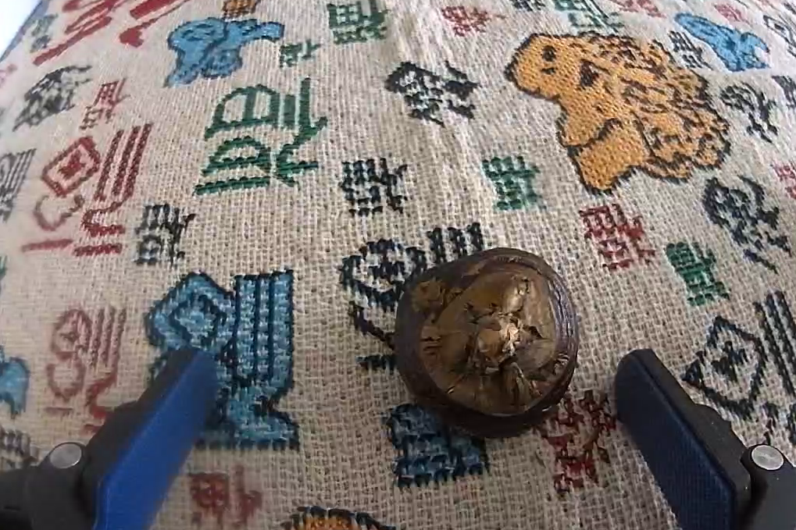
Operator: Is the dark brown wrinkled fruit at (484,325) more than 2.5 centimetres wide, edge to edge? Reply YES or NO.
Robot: YES.
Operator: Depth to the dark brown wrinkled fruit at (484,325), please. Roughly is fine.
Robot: 9 centimetres.
